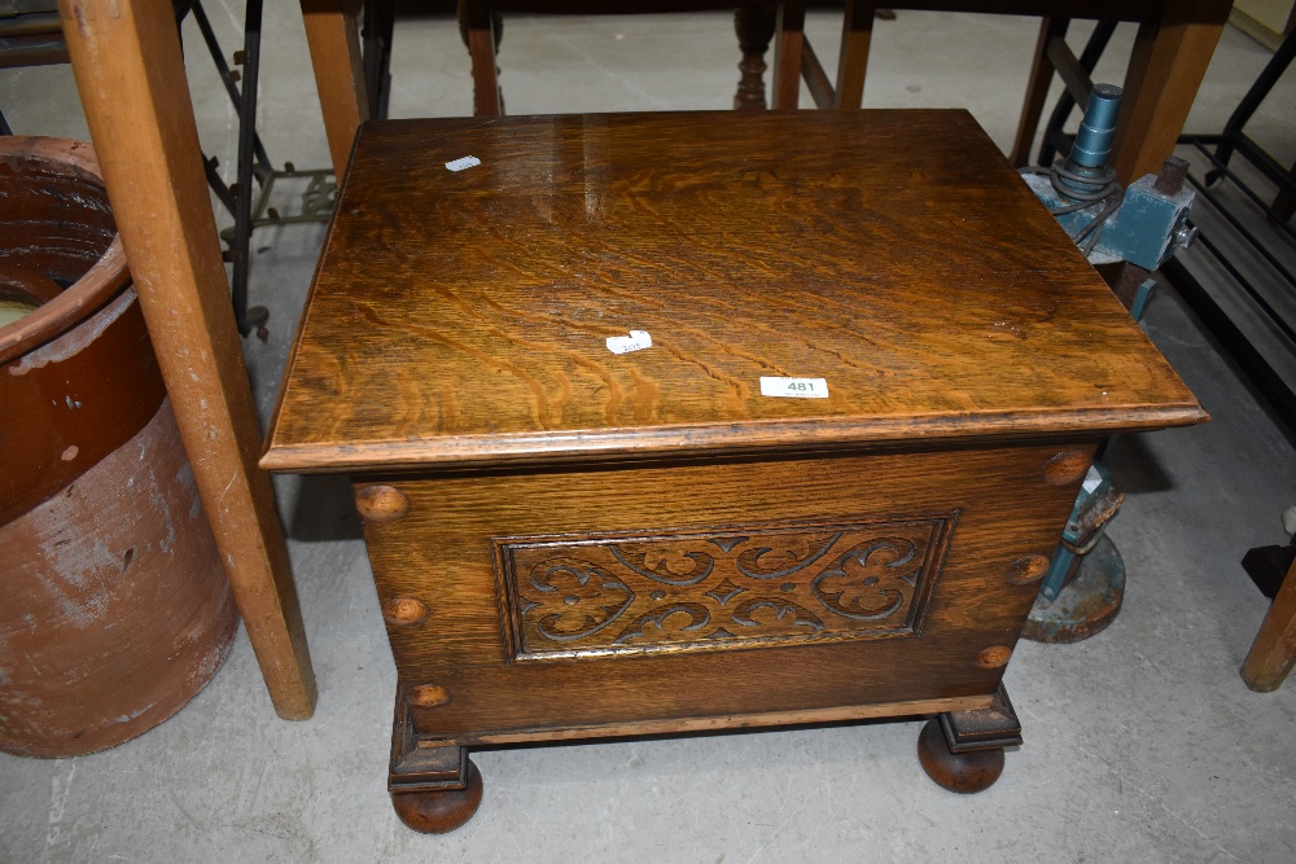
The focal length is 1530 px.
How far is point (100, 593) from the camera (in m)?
1.057
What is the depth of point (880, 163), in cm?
108.0
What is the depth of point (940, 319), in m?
0.930
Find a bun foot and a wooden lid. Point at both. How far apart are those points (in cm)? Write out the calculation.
Bun foot: pixel (439, 806), depth: about 106.8 cm
Wooden lid: pixel (709, 298), depth: about 94.3 cm
Gap in the image plane: about 38.9 cm
Depth gap = 106.8 - 94.3 = 12.5 cm
Total distance = sqrt(gap in the image plane^2 + depth gap^2) = sqrt(38.9^2 + 12.5^2) = 40.9 cm
